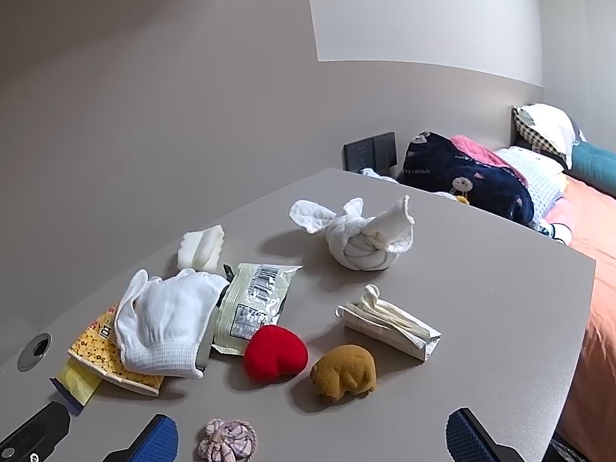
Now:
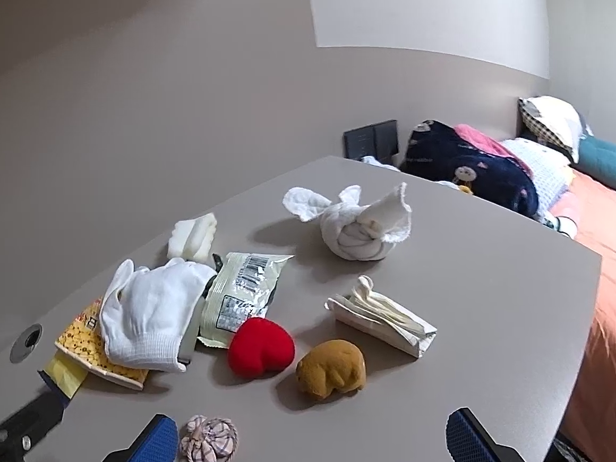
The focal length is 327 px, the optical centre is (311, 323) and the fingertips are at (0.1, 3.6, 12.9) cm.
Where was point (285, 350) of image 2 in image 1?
[299, 355]
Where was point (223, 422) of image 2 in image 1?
[242, 425]
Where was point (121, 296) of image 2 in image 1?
[136, 305]
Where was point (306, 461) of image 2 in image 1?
[322, 460]
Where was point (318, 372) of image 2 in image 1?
[332, 375]
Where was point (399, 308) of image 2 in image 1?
[405, 314]
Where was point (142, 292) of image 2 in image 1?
[158, 301]
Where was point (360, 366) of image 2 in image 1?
[371, 369]
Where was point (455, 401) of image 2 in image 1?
[458, 402]
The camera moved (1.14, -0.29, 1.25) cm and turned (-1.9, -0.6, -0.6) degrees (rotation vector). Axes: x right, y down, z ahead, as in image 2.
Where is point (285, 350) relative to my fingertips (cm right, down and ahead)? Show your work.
Same point in image 1: (299, 355)
Lens distortion: small
Corrected for the turn = (299, 355) rotated by (1.9, 0.6, 0.6) degrees = (302, 344)
Disparity in x = 302 - 285 = 17 px
Pixels from centre = 302 - 311 = -9 px
Depth = (focal length · move right - pixels from centre · move ahead) / disparity = (327 · 1.14 - (-9) · 1.25) / 17 = (372.78 - (-11.25)) / 17 = 384.03 / 17 = 22.6 cm
Right of the camera = (x - centre x) · depth / focal length = (285 - 311) · 22.6 / 327 = -1.8 cm
Down from the camera = (y - centre y) · depth / focal length = (350 - 323) · 22.6 / 327 = 1.9 cm
From the fingertips = (right, down, depth) - fingertips = (-1.8, 1.9, 22.6) - (0.1, 3.6, 12.9) = (-1.9, -1.7, 9.7) cm
Between the fingers? no
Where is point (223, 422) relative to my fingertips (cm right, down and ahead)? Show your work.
Same point in image 1: (242, 425)
Lens distortion: small
Corrected for the turn = (242, 425) rotated by (1.9, 0.6, 0.6) degrees = (245, 412)
Disparity in x = 245 - 223 = 22 px
Pixels from centre = 245 - 311 = -66 px
Depth = (focal length · move right - pixels from centre · move ahead) / disparity = (327 · 1.14 - (-66) · 1.25) / 22 = (372.78 - (-82.5)) / 22 = 455.28 / 22 = 20.7 cm
Right of the camera ≈ -5.9 cm
Down from the camera ≈ 6.7 cm
From the fingertips = (right, down, depth) - fingertips = (-5.9, 6.7, 20.7) - (0.1, 3.6, 12.9) = (-6.0, 3.1, 7.8) cm
Between the fingers? no
